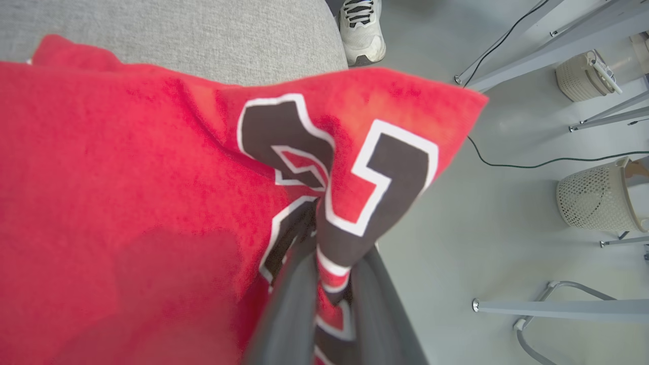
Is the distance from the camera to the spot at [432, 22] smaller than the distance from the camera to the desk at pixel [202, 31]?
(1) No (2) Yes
(1) No
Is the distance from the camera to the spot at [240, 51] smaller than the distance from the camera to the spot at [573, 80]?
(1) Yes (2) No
(1) Yes
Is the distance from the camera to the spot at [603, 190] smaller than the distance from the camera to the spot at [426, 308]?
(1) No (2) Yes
(1) No
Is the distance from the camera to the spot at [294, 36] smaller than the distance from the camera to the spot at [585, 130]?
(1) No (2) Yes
(2) Yes
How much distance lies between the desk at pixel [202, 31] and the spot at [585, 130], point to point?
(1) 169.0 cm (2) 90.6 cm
(1) 169.0 cm
